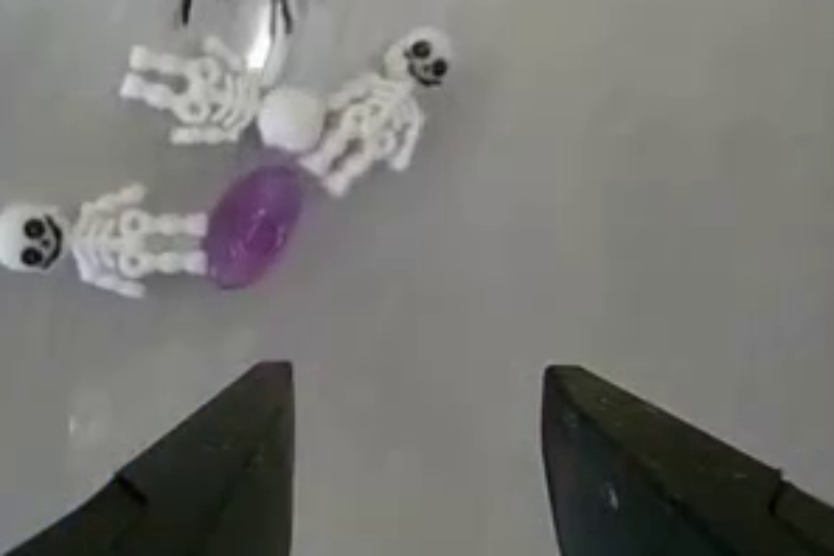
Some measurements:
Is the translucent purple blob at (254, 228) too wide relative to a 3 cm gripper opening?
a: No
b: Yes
a
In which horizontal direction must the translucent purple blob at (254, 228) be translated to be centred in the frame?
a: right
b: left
a
